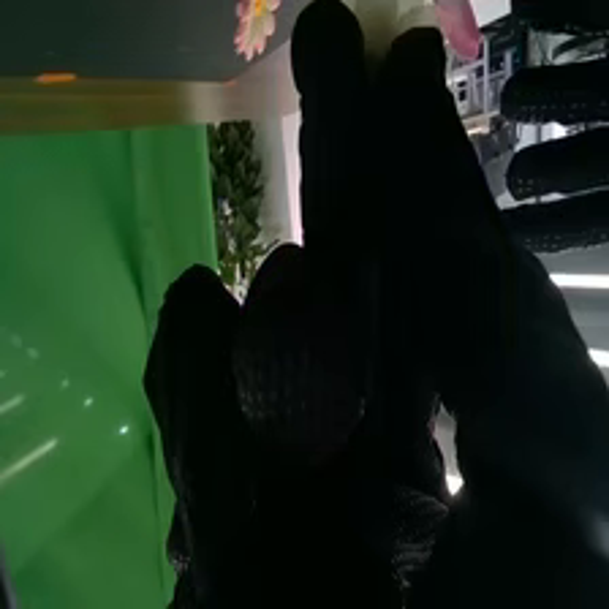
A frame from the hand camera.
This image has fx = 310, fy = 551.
range to the spot at (74,482) (centimetres)	106.2
the spot at (178,148) distance to camera (centimetres)	132.8
depth at the spot at (107,216) (centimetres)	113.2
camera range to the spot at (33,392) (centimetres)	98.3
the spot at (77,175) camera depth (centimetres)	106.2
the spot at (96,468) camera range (centimetres)	110.9
real distance the spot at (178,148) to the spot at (118,485) (centimetres)	80.2
the spot at (107,216) to the spot at (77,175) straight line (centimetres)	11.5
